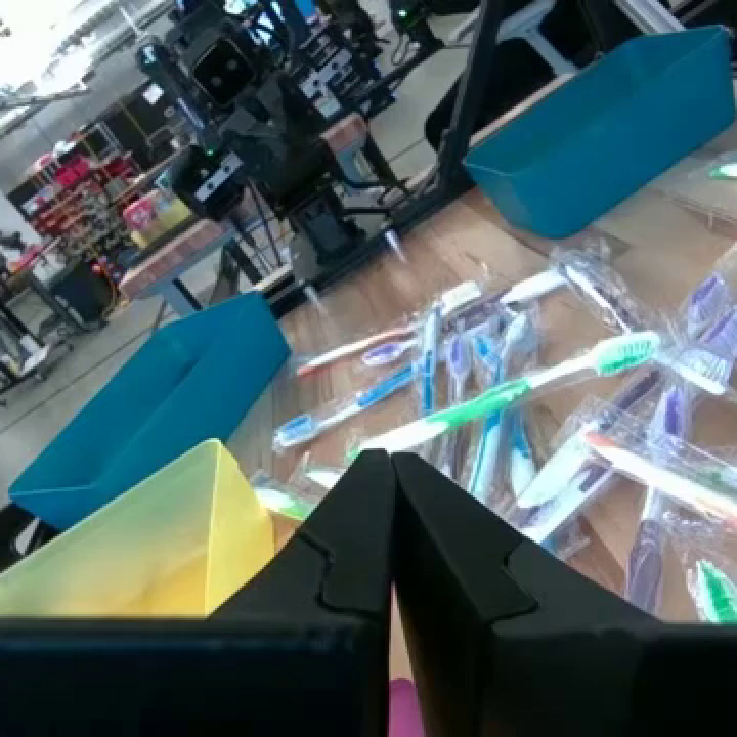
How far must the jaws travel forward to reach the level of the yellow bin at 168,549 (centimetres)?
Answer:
about 30.7 cm
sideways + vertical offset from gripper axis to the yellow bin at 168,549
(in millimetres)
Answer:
left by 134 mm; down by 225 mm
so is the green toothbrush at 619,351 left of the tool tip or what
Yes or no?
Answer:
no
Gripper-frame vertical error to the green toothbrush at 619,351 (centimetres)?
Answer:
down by 4.9 cm
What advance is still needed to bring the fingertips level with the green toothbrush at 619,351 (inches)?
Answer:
about 8.9 in
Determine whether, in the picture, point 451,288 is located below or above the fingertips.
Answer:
above
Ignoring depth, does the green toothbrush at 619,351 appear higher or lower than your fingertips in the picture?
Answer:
higher
